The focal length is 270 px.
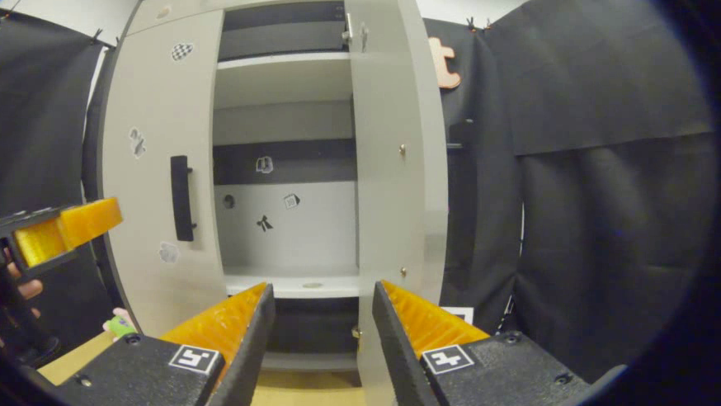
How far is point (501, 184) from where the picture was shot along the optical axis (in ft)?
3.210

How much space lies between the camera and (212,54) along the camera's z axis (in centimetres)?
32.6

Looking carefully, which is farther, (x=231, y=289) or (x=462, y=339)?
(x=231, y=289)

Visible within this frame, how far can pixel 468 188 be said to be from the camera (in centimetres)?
97.0

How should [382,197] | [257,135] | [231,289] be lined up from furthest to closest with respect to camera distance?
1. [257,135]
2. [231,289]
3. [382,197]

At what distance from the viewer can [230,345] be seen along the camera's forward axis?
0.080 meters

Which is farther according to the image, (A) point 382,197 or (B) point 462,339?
(A) point 382,197

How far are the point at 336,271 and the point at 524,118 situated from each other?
955 millimetres

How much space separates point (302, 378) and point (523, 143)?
1.167 metres

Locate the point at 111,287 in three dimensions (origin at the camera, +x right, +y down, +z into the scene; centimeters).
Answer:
(-102.0, 45.1, 69.0)

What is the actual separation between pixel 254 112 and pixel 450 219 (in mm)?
792

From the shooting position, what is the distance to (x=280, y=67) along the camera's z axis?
38.4 centimetres

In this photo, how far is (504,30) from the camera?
0.805 m

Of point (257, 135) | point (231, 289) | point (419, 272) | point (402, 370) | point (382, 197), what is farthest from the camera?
point (257, 135)

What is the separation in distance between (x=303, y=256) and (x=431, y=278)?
1.860ft

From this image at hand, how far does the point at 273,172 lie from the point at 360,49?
1.418 feet

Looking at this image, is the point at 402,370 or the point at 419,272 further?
the point at 419,272

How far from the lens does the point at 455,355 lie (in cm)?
7.2

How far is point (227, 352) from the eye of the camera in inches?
2.93

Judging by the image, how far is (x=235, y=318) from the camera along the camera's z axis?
100 mm

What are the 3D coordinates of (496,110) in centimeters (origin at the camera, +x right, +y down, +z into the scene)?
(59.2, -42.3, 95.5)

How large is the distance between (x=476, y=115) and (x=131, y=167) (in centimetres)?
112.0

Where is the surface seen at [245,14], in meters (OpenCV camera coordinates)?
(-0.211, -0.422, 0.358)
